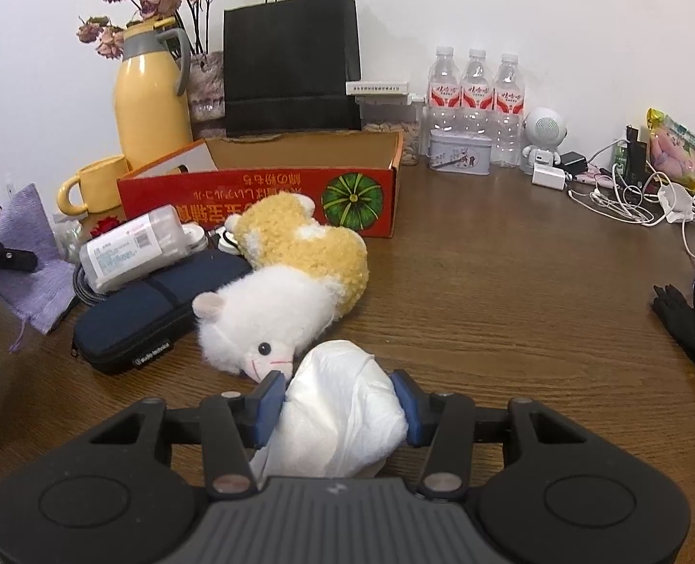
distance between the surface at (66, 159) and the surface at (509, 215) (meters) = 1.319
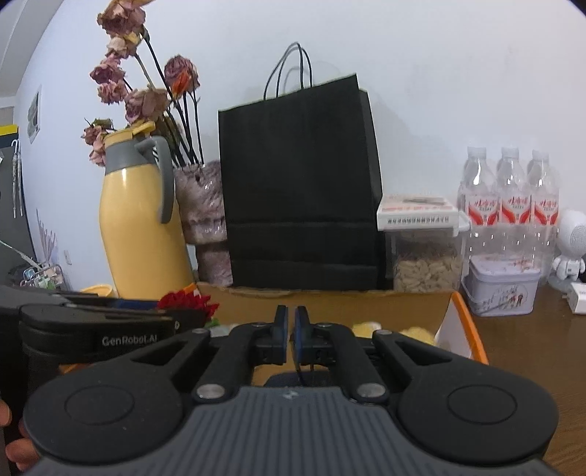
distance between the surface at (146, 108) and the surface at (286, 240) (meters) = 0.324
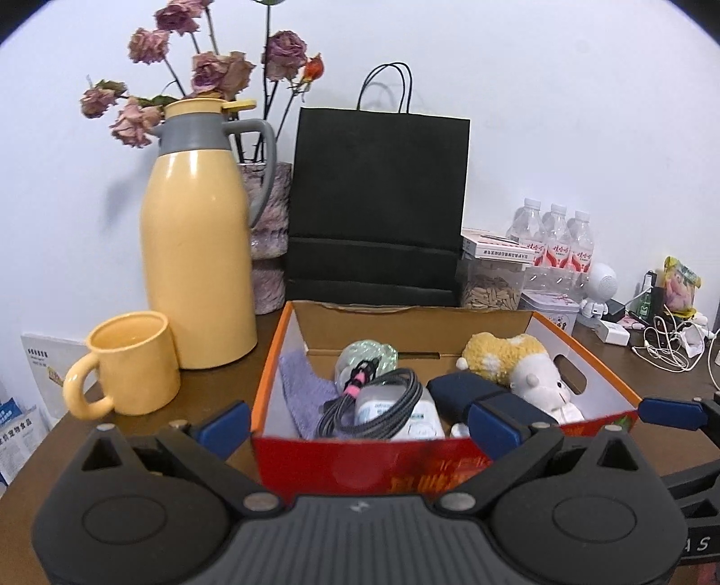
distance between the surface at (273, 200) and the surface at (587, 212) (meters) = 0.616
